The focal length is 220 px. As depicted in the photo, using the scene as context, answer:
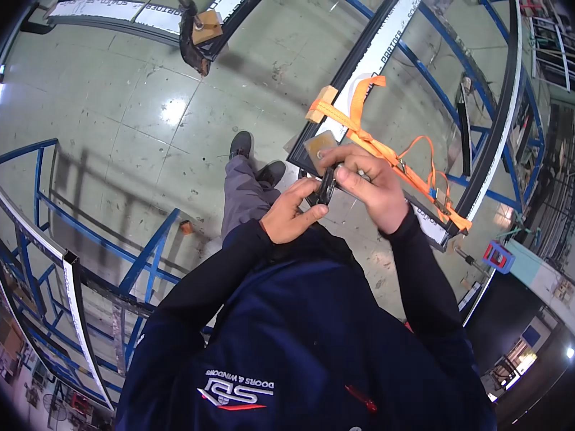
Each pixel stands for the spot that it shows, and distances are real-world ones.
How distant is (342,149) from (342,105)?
18.0 centimetres

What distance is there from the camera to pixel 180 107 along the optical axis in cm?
103.7

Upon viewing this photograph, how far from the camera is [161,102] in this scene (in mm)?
994

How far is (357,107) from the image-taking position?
38.7 centimetres

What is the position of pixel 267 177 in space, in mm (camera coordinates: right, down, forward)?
(-114, -210, 1218)

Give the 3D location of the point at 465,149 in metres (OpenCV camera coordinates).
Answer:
(1.305, -0.488, 1.183)

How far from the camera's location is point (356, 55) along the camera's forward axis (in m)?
0.37

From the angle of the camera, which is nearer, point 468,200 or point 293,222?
point 293,222

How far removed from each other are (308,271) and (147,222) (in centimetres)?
135.6

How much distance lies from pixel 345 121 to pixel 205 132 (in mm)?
958

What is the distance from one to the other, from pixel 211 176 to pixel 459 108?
175.4 centimetres

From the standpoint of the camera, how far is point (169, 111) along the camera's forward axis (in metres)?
1.03

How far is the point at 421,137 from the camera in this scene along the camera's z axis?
1.36 metres

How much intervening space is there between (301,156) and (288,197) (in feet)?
0.37

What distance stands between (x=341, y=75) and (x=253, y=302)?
1.532ft

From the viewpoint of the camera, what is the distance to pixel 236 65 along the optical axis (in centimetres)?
100.8

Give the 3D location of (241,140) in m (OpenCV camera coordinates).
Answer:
(-0.248, -0.399, 1.119)

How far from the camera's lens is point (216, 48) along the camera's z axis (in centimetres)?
34.6

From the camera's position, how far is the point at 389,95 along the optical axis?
119.7cm
